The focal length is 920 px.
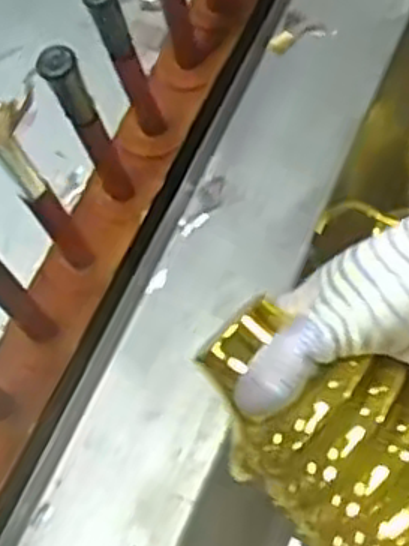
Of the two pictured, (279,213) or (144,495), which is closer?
(144,495)

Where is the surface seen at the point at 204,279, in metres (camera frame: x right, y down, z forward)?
(0.000, 0.004, 0.582)

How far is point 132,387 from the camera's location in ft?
1.85

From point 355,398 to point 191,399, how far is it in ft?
0.43

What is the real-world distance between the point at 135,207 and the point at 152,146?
1.79 inches

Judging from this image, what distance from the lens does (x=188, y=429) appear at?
21.51 inches

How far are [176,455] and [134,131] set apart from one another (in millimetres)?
213

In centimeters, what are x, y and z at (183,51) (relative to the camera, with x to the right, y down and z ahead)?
(-1.4, -14.9, 61.8)

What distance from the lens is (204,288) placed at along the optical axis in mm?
579

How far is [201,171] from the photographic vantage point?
2.031ft

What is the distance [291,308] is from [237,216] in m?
0.13

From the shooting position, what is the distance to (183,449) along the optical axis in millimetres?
543

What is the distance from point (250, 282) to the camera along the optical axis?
1.881ft

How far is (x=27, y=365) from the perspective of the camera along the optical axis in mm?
559

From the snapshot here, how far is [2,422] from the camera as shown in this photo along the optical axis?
0.55 m

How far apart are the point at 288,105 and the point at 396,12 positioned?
0.11 m

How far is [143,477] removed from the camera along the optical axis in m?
0.54

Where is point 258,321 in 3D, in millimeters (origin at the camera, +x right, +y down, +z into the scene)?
(28, 24, 468)
